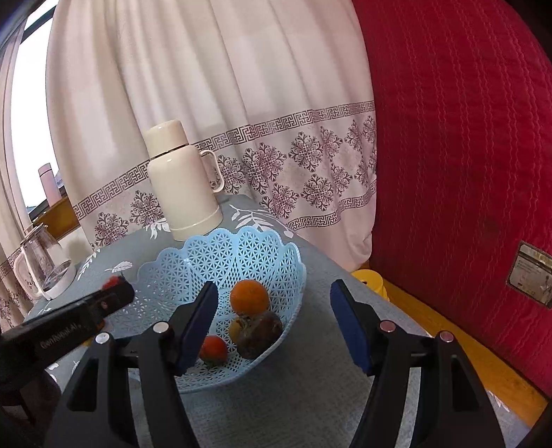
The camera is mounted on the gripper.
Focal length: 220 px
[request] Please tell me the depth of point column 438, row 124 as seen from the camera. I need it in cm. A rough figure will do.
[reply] 58
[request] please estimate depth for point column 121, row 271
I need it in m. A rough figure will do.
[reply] 0.35
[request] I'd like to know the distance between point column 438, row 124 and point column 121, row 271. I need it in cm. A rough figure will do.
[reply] 107
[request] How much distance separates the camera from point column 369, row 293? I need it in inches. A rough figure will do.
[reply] 8
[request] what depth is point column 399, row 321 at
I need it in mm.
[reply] 154
